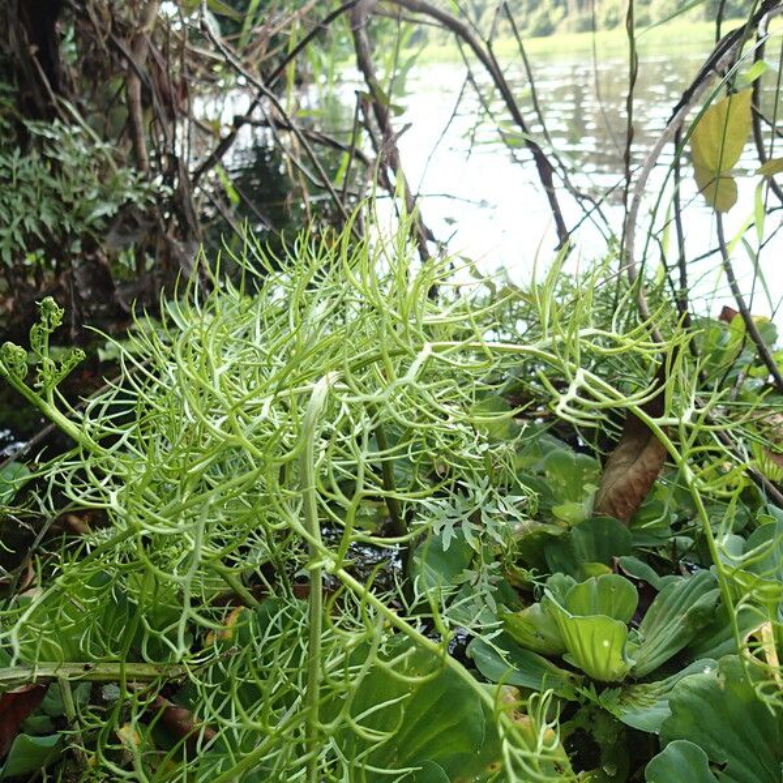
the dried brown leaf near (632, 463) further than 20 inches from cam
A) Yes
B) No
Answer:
A)
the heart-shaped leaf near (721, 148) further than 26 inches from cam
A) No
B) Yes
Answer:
B)
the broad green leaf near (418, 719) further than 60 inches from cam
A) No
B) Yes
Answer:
A)
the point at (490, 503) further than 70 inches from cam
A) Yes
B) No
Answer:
B)
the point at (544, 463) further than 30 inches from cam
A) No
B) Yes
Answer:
B)
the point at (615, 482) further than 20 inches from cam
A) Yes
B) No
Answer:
A)
